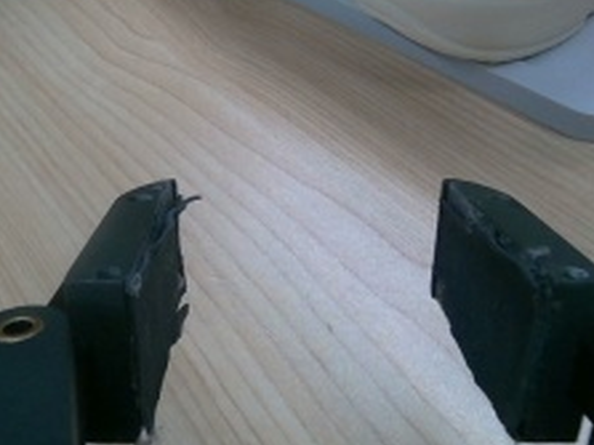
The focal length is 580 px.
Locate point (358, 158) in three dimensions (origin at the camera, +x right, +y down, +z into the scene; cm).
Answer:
(2.1, -2.2, 20.0)

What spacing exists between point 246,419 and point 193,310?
0.125ft

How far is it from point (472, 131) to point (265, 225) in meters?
0.077

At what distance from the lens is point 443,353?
165mm

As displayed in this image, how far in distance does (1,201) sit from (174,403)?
0.112m

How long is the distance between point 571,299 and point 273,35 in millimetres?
190

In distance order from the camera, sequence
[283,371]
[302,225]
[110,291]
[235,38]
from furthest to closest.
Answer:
[235,38] > [302,225] > [283,371] > [110,291]

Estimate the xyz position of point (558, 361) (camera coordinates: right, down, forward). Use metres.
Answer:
(0.033, 0.017, 0.076)

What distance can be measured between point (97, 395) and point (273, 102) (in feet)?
0.529

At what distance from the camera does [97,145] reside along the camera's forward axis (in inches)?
8.85

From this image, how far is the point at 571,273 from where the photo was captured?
2.89 inches

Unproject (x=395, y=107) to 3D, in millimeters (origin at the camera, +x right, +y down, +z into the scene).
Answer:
(35, -41, 208)

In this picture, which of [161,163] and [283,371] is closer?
[283,371]

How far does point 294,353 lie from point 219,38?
0.458 ft

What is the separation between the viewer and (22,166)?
0.227 meters

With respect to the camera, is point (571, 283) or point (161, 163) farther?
point (161, 163)

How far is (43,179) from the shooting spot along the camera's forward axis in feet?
0.726

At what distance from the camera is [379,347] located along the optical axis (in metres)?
0.169

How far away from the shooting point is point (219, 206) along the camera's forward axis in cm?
20.1

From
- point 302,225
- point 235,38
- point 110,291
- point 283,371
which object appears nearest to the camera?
point 110,291

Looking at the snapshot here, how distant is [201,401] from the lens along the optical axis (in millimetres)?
170

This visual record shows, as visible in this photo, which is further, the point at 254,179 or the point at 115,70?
the point at 115,70

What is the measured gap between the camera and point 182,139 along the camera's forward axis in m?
0.218
